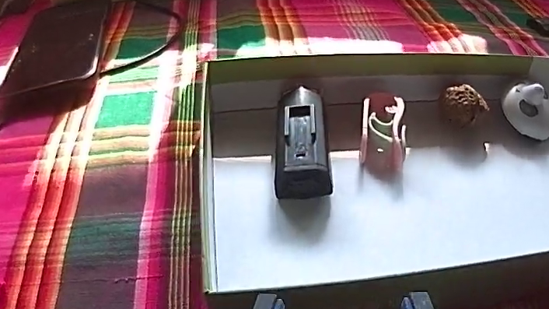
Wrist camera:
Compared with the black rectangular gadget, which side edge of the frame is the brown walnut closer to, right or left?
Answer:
right
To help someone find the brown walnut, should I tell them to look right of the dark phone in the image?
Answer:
yes
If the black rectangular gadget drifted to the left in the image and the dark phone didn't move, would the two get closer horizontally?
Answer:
yes
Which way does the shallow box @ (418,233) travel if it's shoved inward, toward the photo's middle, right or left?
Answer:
left
